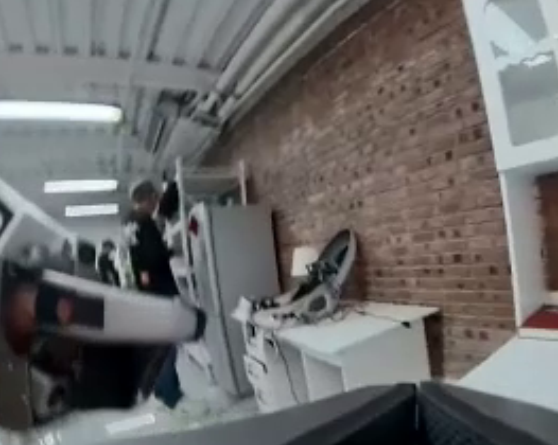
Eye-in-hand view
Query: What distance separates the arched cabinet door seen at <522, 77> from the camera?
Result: 67.1 centimetres
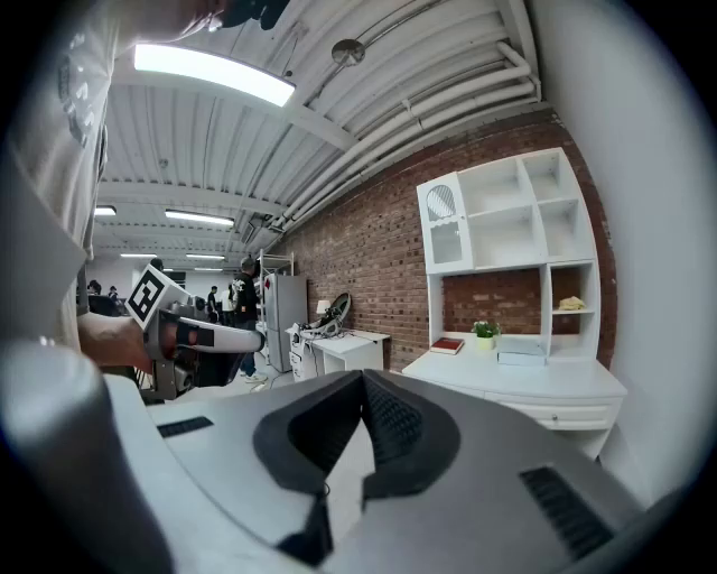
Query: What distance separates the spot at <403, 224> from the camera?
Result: 154.8 centimetres
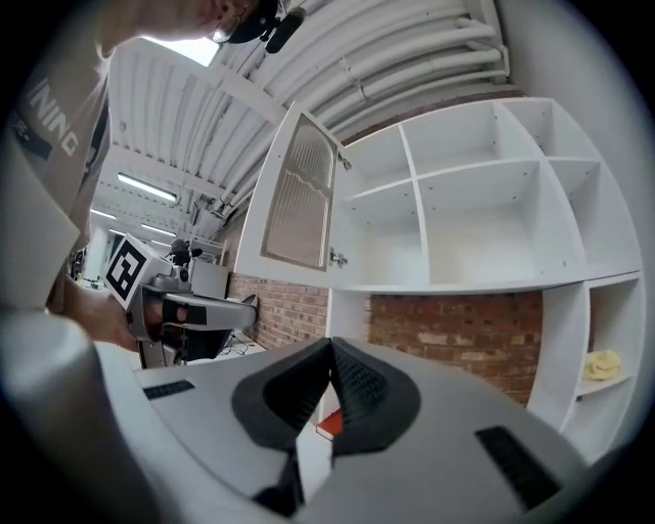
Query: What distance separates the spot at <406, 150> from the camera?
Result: 42.1 centimetres
